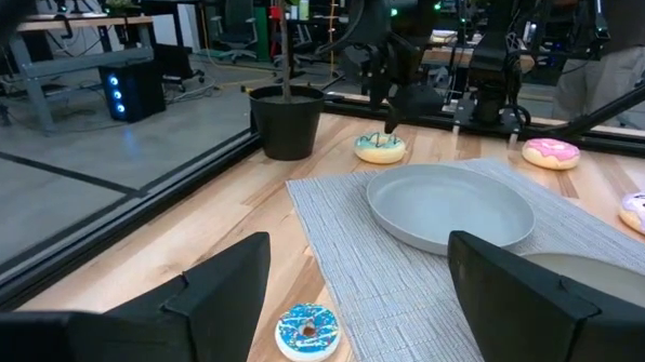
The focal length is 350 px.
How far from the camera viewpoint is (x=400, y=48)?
458mm

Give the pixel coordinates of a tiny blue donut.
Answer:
(306, 330)

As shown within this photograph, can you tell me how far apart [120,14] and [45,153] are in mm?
1314

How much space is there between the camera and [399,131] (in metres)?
0.70

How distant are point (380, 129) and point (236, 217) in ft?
1.30

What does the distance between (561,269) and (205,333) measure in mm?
356

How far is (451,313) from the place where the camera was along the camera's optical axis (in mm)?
292

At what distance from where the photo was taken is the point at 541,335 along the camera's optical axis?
0.210 feet

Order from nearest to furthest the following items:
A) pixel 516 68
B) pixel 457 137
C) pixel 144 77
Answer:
1. pixel 516 68
2. pixel 457 137
3. pixel 144 77

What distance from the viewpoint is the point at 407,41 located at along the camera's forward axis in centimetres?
45.0

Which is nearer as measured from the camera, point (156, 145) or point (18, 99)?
point (156, 145)

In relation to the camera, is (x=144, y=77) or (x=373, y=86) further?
(x=144, y=77)

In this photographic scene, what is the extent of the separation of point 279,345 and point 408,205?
253 millimetres

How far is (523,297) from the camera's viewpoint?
6.9 cm

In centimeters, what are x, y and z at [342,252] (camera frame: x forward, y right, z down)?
(36.3, 2.1, 7.4)

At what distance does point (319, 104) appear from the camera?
537mm

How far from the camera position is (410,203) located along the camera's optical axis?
0.45 meters

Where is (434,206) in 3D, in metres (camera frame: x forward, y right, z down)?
(0.441, 0.142, 0.033)
